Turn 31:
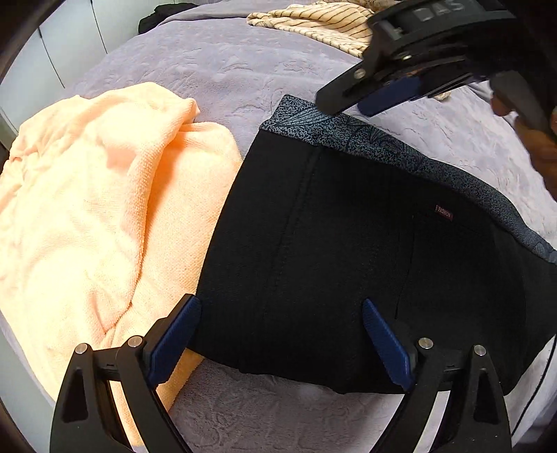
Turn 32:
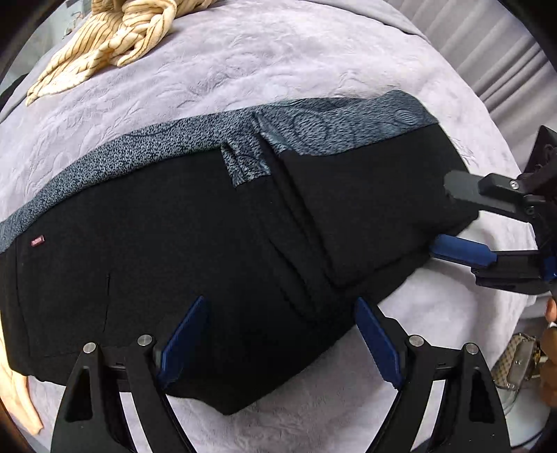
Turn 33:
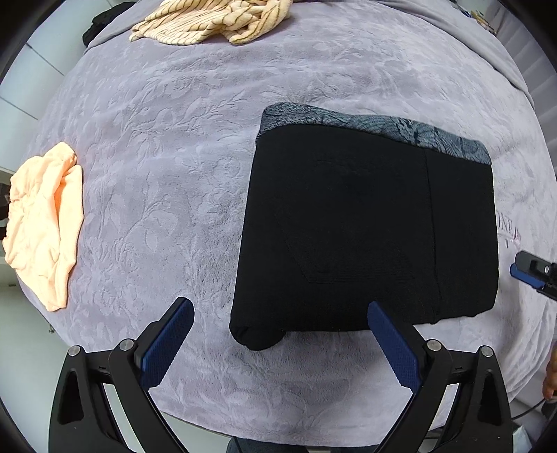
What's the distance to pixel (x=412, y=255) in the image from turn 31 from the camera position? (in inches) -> About 5.3 inches
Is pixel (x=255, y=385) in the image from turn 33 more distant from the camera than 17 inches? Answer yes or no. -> No
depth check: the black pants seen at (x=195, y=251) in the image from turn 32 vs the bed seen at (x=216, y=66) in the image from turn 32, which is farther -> The bed
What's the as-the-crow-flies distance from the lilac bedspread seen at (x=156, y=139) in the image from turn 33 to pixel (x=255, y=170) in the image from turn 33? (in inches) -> About 6.2 inches
